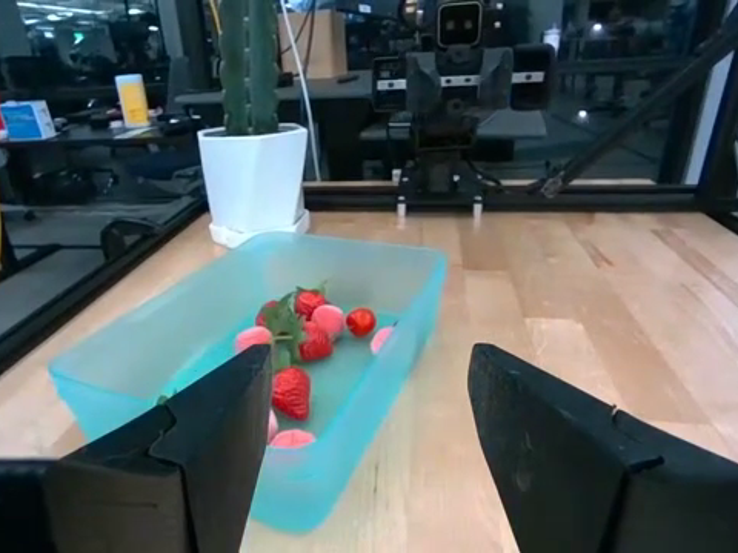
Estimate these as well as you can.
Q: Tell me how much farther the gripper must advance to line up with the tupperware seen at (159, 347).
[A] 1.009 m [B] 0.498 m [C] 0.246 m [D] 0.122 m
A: C
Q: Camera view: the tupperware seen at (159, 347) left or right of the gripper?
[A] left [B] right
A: A
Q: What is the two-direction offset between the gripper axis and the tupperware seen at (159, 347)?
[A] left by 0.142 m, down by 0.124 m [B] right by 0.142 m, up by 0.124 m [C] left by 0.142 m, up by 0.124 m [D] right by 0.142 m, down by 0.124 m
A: A
